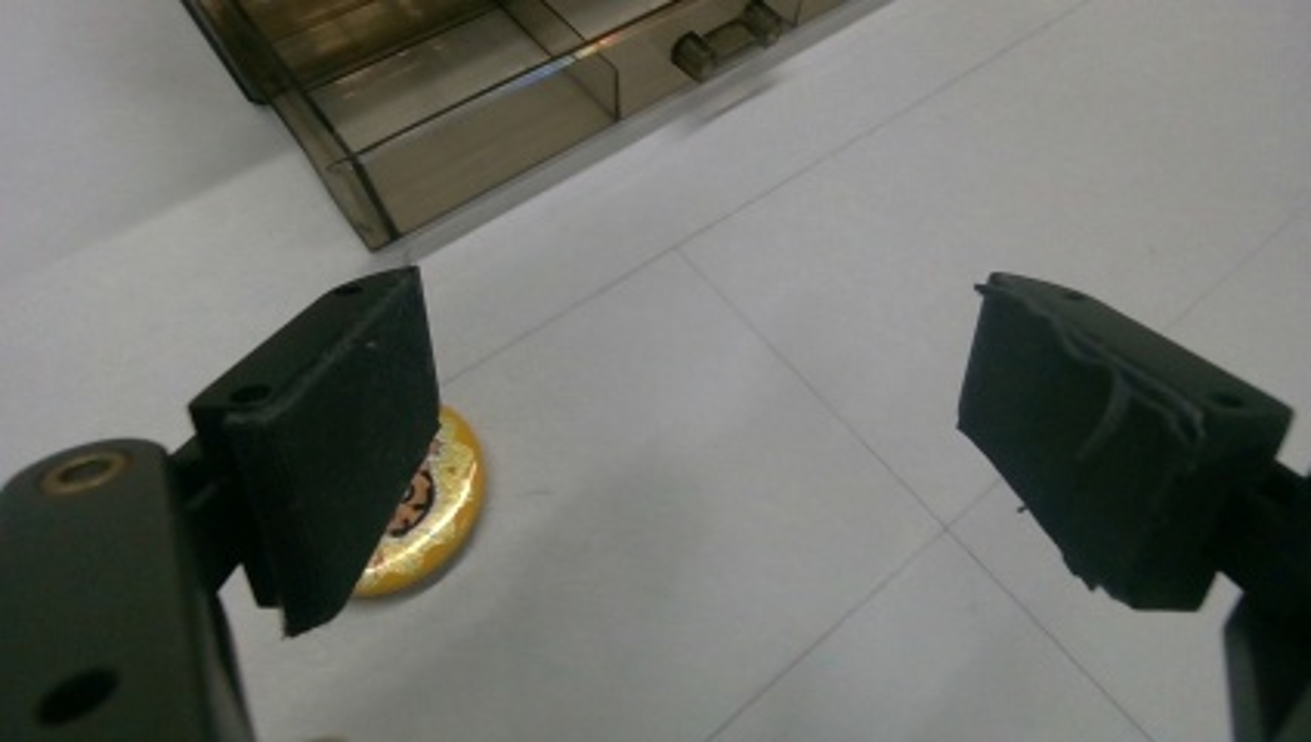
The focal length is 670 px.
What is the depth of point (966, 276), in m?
0.172
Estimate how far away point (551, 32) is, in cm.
21.4
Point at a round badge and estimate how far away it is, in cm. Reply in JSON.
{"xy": [431, 527], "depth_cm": 13.4}
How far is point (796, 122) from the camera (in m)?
0.199
